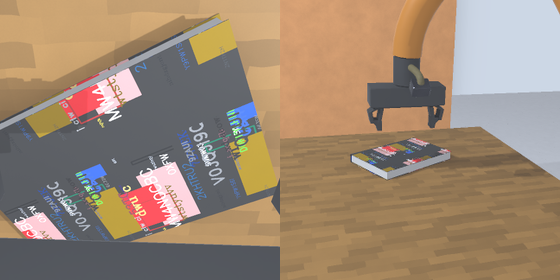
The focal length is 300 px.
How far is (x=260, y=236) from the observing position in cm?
28.7

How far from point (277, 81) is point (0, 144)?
19.0 cm

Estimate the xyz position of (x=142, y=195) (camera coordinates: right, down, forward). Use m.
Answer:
(0.001, 0.042, 0.228)

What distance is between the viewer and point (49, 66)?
0.633 feet

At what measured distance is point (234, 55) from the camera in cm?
17.6

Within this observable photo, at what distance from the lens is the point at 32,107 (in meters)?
0.206

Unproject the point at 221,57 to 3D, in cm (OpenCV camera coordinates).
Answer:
(4.6, -4.7, 17.6)

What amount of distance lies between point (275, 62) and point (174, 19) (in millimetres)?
72

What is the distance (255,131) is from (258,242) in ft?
0.453

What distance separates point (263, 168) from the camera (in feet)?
0.721

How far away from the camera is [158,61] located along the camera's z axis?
0.575 feet

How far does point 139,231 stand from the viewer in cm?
24.9

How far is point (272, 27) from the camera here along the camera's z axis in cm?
18.9

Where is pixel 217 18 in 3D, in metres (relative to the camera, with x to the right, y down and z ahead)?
(0.045, -0.071, 0.181)

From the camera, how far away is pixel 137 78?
0.591 ft

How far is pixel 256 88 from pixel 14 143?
16.8 cm
